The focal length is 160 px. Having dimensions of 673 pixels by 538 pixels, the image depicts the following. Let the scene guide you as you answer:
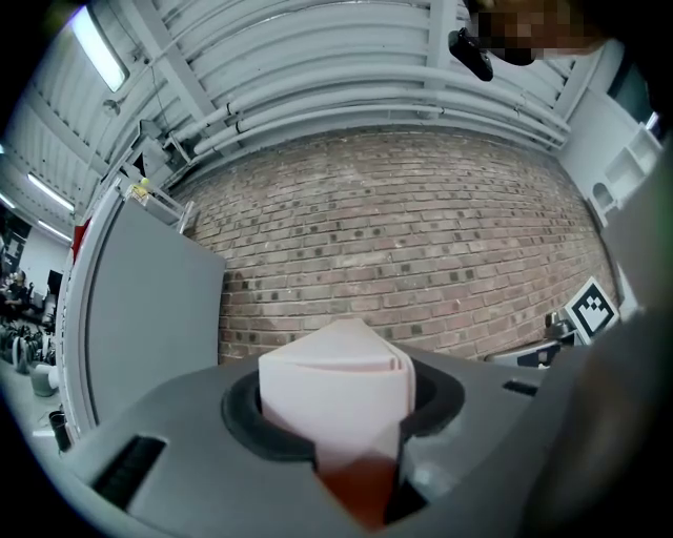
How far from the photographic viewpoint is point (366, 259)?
63.4 centimetres

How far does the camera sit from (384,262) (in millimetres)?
620

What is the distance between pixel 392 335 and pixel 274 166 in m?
1.19

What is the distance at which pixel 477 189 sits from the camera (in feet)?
2.21

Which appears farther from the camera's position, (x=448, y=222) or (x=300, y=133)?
(x=300, y=133)

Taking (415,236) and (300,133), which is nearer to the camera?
(415,236)

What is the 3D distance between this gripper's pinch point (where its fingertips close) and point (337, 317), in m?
0.49

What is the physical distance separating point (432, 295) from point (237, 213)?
109.7 centimetres

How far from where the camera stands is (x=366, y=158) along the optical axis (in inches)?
32.81

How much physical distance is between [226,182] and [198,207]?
29.8 centimetres

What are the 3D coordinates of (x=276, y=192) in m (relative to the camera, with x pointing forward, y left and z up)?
(0.835, 0.363, 0.427)

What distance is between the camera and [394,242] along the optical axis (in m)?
0.64

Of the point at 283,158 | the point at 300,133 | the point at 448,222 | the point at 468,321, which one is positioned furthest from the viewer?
the point at 300,133

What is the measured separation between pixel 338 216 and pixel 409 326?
21.73 inches

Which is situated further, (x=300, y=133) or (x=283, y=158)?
(x=300, y=133)

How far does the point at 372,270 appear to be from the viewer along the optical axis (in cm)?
61.5

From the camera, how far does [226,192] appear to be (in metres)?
0.93

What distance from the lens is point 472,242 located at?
59.0 cm

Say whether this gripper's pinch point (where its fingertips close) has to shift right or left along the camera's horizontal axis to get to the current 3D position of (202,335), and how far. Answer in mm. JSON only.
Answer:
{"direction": "left", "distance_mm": 526}

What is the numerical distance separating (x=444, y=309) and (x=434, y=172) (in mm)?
739

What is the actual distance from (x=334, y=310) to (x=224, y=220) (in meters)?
0.86

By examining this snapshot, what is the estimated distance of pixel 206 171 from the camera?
112.8 centimetres

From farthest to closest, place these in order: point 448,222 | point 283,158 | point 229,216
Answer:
point 283,158
point 229,216
point 448,222

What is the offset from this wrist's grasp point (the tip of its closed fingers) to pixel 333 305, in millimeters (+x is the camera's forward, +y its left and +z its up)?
(483, 27, -94)

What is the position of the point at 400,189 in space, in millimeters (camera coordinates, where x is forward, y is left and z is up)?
(726, -308, 388)

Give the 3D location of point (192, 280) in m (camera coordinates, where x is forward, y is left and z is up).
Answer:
(0.464, 0.539, -0.050)

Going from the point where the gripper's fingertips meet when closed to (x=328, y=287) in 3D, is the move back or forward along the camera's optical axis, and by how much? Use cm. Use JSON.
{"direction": "forward", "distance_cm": 50.8}
